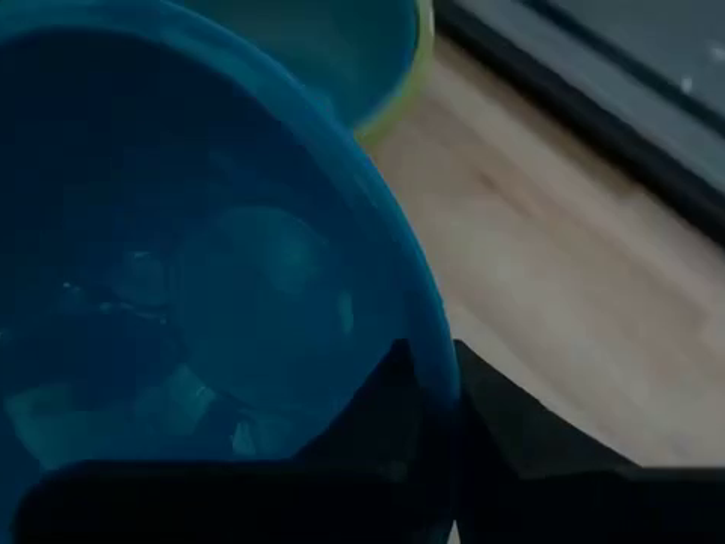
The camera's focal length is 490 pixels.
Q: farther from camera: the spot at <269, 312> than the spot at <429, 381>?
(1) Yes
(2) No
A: 1
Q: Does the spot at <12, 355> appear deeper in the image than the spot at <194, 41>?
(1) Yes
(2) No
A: 1
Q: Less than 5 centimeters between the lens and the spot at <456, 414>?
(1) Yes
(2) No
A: 2
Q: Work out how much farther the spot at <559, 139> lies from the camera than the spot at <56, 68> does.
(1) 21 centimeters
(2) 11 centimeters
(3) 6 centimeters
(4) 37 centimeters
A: 1
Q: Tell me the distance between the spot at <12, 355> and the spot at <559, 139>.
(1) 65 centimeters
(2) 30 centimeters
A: 2
